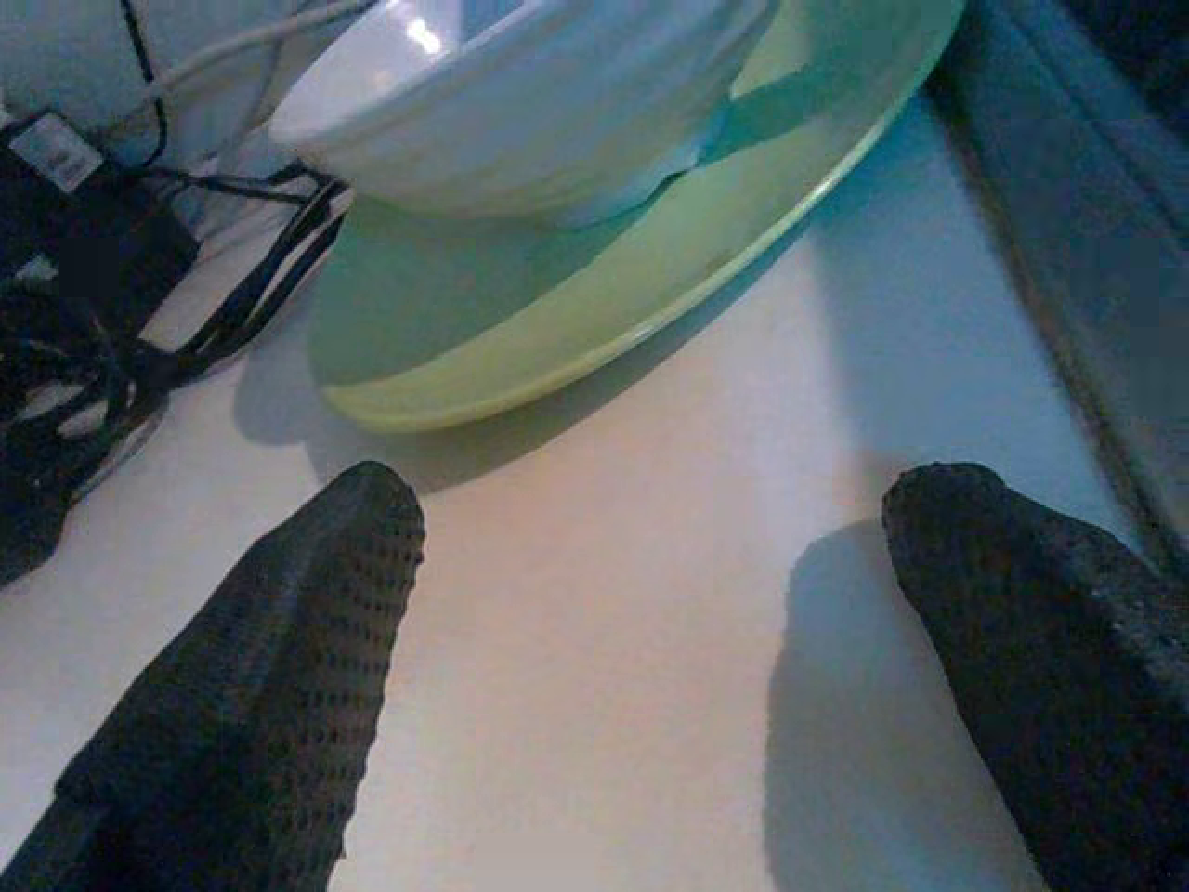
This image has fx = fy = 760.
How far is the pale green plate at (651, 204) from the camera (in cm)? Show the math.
Real size ≈ 17.7 cm
Endpoints: (313, 362), (926, 76)
Apparent size = sqrt((926 - 313)^2 + (362 - 76)^2) = 676 px
Distance from the camera = focal length * real size / apparent size = 760 * 17.7 / 676 = 19.9 cm
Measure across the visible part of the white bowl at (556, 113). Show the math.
Real size ≈ 12.0 cm
Endpoints: (277, 113), (721, 113)
Apparent size = 721 - 277 = 444 px
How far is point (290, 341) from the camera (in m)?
0.290
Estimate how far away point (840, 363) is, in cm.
13.3
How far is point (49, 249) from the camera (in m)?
0.390
